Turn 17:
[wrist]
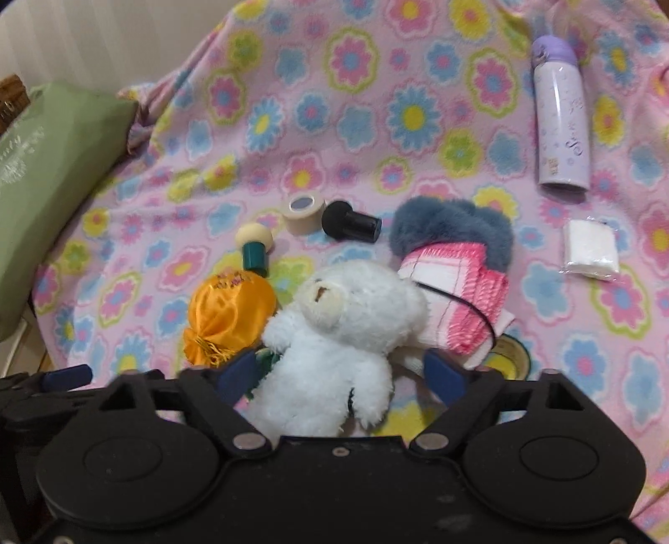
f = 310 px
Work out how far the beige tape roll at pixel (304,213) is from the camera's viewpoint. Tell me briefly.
About 31.1 centimetres.
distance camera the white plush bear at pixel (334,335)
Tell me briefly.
Approximately 14.1 centimetres.
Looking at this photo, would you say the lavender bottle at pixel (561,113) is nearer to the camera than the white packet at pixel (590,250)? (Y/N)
N
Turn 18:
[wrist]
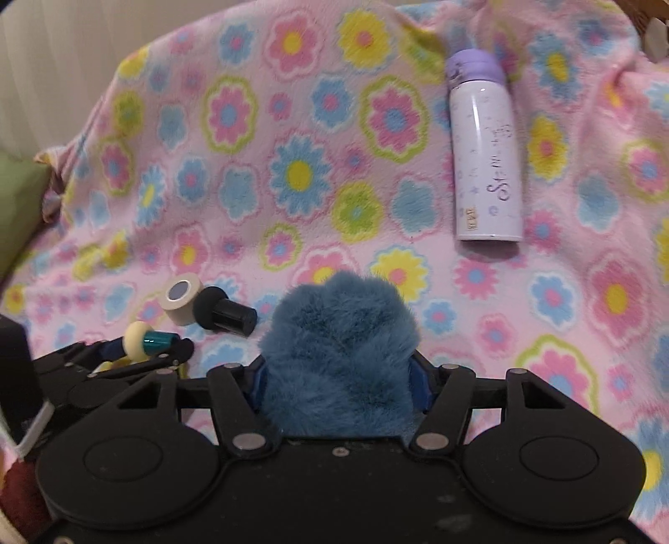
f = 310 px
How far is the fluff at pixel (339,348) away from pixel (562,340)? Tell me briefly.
~17.1 centimetres
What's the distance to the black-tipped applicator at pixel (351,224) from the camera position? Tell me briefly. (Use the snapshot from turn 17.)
It's 29.1 centimetres away.
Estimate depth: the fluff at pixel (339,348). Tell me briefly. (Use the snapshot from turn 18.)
About 12.5 centimetres.
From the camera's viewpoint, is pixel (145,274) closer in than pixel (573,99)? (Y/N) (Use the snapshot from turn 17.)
N
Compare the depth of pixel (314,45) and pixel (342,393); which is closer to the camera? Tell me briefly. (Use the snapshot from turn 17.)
The closer one is pixel (342,393).
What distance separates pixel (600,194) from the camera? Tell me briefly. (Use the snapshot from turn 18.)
Somewhere near 18.5 centimetres.
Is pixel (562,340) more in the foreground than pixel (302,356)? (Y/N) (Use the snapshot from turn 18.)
N
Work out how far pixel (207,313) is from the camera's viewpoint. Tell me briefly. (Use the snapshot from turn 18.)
The depth is 24.1 centimetres.
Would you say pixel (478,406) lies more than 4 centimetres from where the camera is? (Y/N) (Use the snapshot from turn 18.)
Y
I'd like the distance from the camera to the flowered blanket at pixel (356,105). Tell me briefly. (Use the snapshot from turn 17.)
The flowered blanket at pixel (356,105) sits about 32.4 centimetres away.
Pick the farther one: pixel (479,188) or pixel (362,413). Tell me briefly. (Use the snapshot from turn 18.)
Pixel (479,188) lies farther out.
